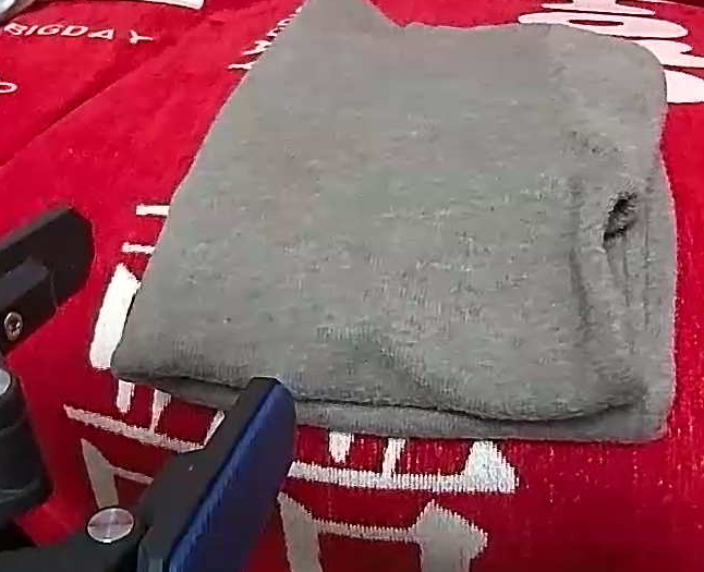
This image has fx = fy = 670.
Looking at this photo, would you say pixel (x=446, y=418) is nearer to the camera than pixel (x=573, y=80)? Reply YES or NO.
Answer: YES
Tell me whether pixel (x=402, y=37) is closer to the camera than pixel (x=496, y=448). Reply YES or NO.
Answer: NO
what depth is pixel (x=621, y=265) at
Use m. Tell me briefly.
Answer: Pixel (x=621, y=265) lies at roughly 0.223 m from the camera.
How far from the camera would you say pixel (x=585, y=355) is? Use m. Tell me briefly.
Answer: The distance between the lens and pixel (x=585, y=355) is 0.196 m.
